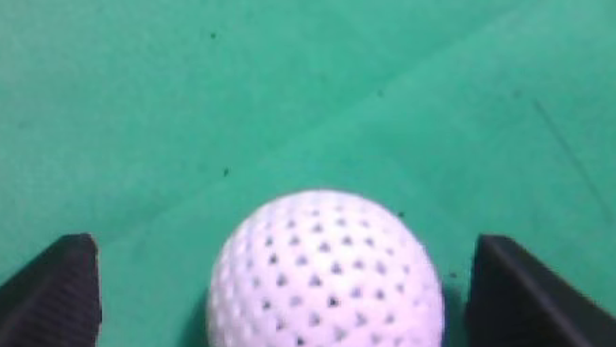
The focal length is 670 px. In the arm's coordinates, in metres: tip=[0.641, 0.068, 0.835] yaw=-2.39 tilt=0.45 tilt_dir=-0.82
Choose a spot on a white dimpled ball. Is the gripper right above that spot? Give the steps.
White dimpled ball: at (325, 317)
Going straight down, the gripper lands at: (288, 286)
Gap right in the image ≈ 0.005 m
Gap up in the image ≈ -0.001 m
Image right, in the arm's axes = (cos(yaw), sin(yaw)) = (cos(-2.39), sin(-2.39)) = (-0.731, -0.683)
Image up, in the arm's axes = (-sin(yaw), cos(yaw)) = (0.683, -0.731)
Move = gap right × image right + gap up × image up = 0.005 × (-0.731, -0.683) + (-0.001) × (0.683, -0.731) = (-0.004, -0.003) m
Target = tip + move = (0.641, 0.068) + (-0.004, -0.003) = (0.637, 0.065) m
Distance to move = √((-0.004)² + (-0.003)²) = 0.005 m
Lined up (within 0.02 m)? 0.005 < 0.02, so yes
